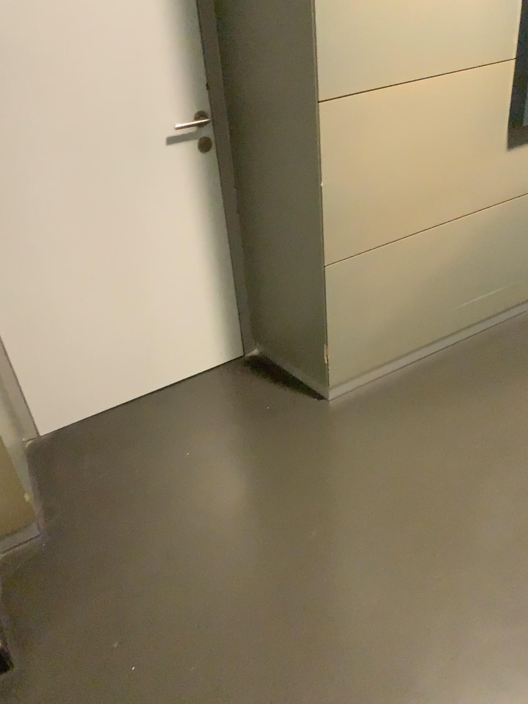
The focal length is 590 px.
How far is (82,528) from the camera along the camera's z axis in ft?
6.06

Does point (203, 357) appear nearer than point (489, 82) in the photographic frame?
No

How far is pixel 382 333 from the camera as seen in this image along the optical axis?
2260mm

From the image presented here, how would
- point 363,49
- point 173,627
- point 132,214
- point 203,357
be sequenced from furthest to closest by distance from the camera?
point 203,357, point 132,214, point 363,49, point 173,627

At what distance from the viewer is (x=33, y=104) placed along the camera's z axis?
1.74 metres

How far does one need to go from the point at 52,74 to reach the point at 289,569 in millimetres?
1592

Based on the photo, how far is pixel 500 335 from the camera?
2514 mm

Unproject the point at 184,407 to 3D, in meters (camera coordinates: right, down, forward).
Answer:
(-0.31, 0.25, 2.33)

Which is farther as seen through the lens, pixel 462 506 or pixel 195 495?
pixel 195 495

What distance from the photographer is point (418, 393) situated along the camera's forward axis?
2273 mm

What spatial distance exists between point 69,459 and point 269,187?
1.20m

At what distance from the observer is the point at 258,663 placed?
4.69 feet

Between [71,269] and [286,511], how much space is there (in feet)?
3.57

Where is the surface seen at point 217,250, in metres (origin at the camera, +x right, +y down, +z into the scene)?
(-0.18, -0.37, 2.31)

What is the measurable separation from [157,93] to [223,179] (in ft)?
1.27

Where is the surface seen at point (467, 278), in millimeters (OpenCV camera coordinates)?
(824, -268, 2365)

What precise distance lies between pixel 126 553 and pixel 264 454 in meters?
0.57

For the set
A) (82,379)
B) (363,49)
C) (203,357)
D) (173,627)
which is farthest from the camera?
(203,357)

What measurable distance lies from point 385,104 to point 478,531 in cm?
130

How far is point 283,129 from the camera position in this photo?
5.92 feet

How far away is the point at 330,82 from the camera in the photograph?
1.68 m

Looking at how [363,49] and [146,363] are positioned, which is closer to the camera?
[363,49]

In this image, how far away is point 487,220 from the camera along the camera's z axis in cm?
227
